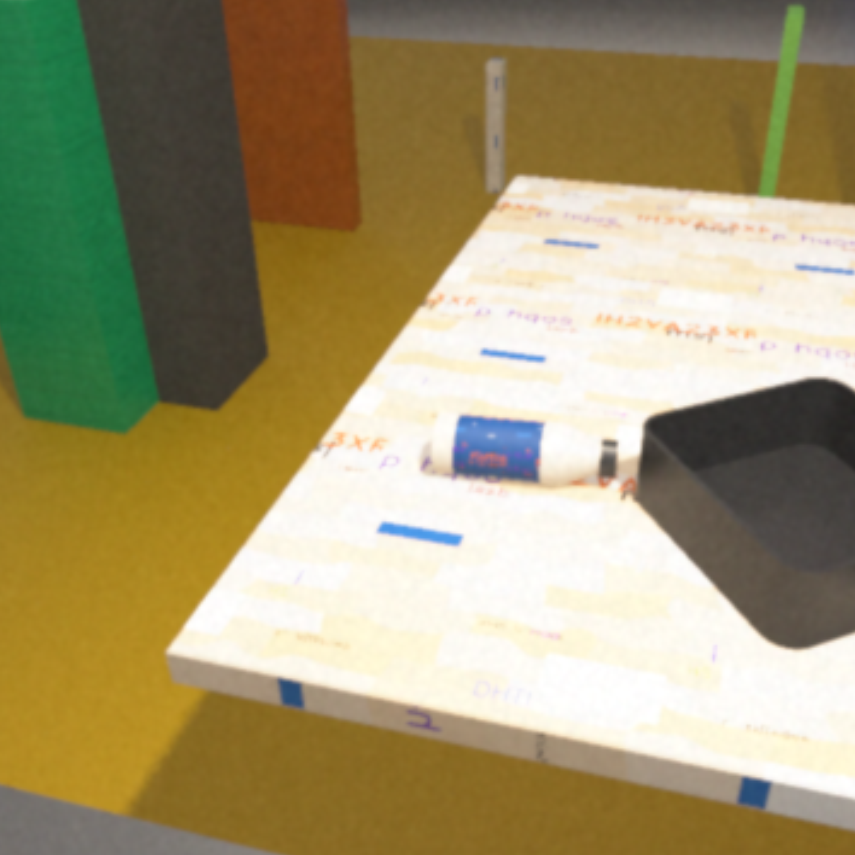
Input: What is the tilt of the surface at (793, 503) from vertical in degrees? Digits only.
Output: 90
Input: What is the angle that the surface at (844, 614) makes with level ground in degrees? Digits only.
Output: 90
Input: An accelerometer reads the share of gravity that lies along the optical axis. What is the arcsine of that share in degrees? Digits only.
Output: 32
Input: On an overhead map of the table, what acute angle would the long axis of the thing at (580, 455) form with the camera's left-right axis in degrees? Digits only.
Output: 12
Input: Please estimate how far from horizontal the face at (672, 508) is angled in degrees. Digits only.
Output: 90
